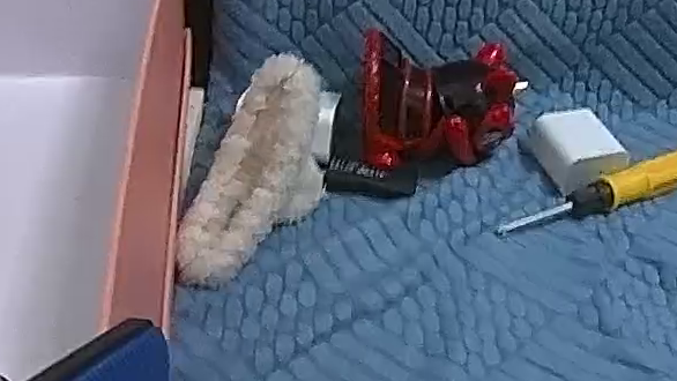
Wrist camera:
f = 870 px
Operator: In this image, is the white charger block @ [570, 146] narrower than 8 centimeters?
Robot: Yes
Operator: Work out how far the white charger block @ [570, 146] is from the camera's viewpoint.
Robot: 46.9 centimeters
